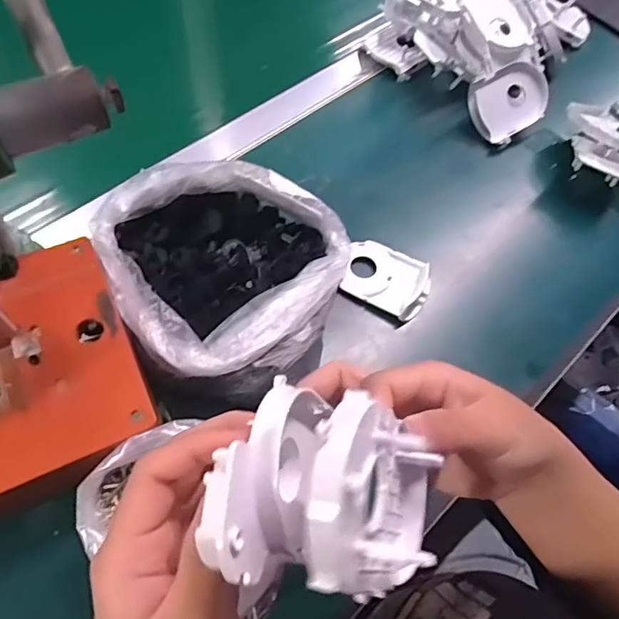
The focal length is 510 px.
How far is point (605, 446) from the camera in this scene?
586 millimetres

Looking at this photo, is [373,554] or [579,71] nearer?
[373,554]

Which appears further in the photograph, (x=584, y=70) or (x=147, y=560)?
(x=584, y=70)

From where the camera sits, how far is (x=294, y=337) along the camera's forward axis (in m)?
0.38

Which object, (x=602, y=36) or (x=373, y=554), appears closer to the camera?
(x=373, y=554)

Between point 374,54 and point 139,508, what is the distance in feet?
1.76

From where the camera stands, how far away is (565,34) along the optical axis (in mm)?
601

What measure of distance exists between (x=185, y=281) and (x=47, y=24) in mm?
223

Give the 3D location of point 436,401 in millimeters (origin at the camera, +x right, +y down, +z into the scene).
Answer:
(60, 43, 243)

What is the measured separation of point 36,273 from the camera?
0.35 meters

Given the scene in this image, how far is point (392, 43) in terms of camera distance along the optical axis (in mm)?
577

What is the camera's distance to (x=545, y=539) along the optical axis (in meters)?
0.29

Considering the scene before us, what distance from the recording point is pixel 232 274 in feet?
1.39

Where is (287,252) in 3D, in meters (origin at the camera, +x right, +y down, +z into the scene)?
(-0.019, -0.048, 0.439)

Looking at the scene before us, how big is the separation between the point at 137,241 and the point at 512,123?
1.278 feet

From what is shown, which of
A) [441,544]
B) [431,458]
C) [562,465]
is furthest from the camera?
[441,544]

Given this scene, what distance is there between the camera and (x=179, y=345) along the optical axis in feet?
1.15

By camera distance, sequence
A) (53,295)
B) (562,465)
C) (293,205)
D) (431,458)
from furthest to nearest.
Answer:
(293,205) > (53,295) > (562,465) > (431,458)

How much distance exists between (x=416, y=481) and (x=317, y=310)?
191 mm

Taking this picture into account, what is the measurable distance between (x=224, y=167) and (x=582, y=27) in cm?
48.0

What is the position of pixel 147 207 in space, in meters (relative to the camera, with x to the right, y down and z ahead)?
(-0.129, -0.081, 0.411)

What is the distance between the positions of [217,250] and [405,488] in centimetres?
27.5

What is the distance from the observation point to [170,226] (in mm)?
432
